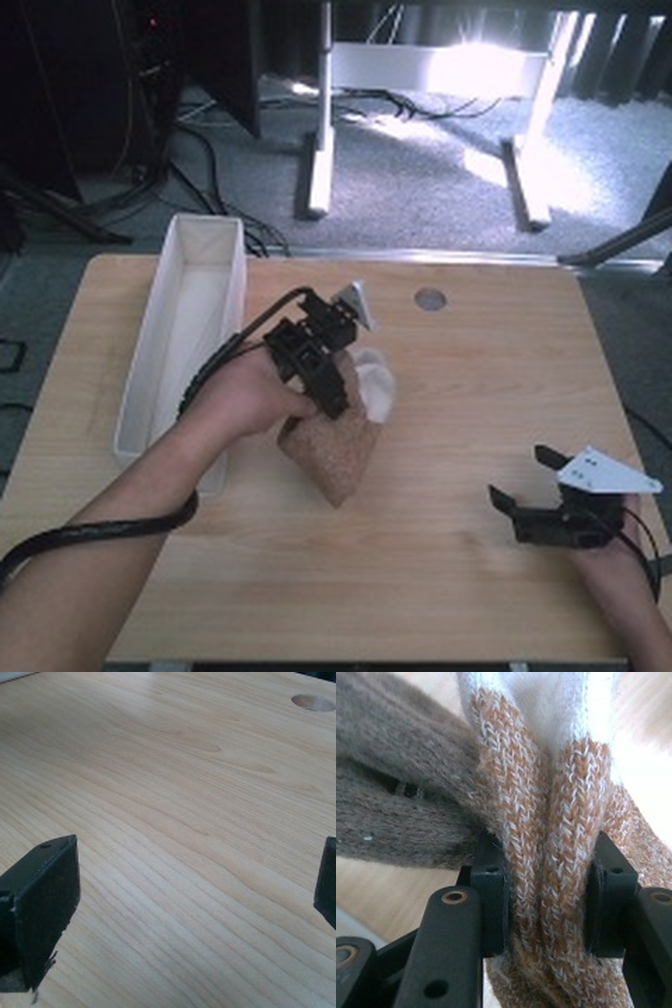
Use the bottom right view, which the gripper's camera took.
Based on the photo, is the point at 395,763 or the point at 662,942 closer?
the point at 662,942

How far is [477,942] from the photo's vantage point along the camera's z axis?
0.060 metres

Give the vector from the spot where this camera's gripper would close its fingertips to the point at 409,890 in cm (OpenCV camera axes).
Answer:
(-9.1, 3.5, 13.9)

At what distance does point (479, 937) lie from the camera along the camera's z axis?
61mm

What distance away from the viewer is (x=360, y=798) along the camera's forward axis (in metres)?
0.104

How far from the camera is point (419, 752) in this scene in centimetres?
9.6

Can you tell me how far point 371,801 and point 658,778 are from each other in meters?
0.242

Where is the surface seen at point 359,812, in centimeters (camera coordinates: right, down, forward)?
(-4.9, -0.9, 10.4)

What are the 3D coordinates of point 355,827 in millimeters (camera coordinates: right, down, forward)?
(-50, -4, 104)

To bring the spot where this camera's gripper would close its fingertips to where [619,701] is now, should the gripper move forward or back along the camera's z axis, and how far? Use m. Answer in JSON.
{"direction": "forward", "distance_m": 0.144}

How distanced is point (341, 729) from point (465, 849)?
55 millimetres

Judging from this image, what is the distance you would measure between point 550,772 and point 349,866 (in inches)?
8.51

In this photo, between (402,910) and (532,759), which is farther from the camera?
(402,910)

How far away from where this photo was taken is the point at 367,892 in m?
0.251

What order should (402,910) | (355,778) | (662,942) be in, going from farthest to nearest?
(402,910) → (355,778) → (662,942)

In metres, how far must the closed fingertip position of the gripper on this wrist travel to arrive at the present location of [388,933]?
0.190

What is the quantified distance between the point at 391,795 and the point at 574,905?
2.83 inches

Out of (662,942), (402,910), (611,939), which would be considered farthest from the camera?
(402,910)

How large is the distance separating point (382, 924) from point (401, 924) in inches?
0.58

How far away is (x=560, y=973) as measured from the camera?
0.084 metres

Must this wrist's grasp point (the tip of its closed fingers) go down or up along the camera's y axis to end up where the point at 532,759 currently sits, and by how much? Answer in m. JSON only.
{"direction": "up", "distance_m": 0.031}

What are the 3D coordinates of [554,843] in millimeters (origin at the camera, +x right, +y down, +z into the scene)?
(14, 1, 83)

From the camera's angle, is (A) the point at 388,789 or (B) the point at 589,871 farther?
(A) the point at 388,789

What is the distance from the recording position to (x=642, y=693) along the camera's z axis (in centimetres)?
25.8

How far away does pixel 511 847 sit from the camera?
0.085 m

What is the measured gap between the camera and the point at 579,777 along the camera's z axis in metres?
0.081
